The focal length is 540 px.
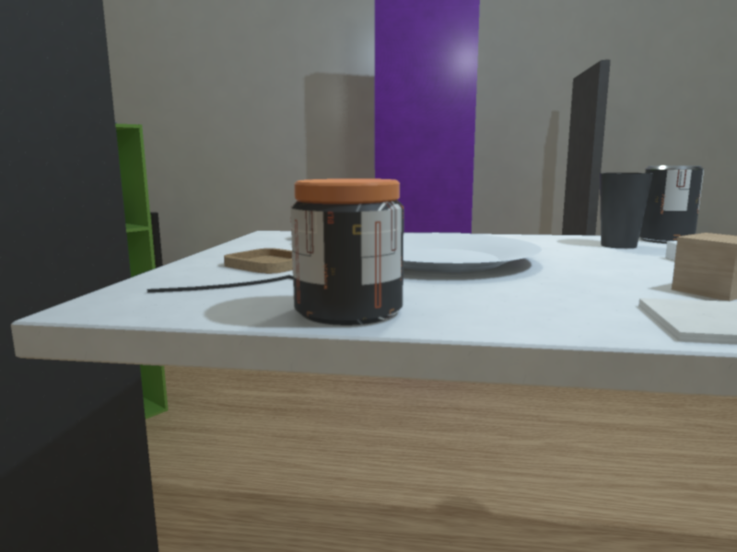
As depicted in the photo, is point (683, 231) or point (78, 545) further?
point (78, 545)

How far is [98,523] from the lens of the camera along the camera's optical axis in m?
0.930

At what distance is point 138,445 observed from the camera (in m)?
1.047

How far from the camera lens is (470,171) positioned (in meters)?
1.990

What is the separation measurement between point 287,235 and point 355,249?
517 millimetres

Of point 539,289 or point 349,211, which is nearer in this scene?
point 349,211

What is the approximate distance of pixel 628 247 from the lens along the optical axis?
73.0 cm

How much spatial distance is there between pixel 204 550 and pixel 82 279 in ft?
2.246

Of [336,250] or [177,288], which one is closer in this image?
[336,250]

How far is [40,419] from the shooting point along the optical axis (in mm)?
790

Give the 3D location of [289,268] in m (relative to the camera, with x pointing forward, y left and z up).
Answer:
(0.597, 0.088, 0.009)

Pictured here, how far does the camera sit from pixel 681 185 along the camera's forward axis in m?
0.748

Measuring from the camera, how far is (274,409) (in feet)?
6.061

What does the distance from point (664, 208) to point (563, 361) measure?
522mm

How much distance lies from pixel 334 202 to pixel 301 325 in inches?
3.75

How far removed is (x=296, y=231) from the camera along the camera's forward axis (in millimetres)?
401

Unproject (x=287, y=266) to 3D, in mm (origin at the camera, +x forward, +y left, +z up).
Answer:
(594, 89, 11)
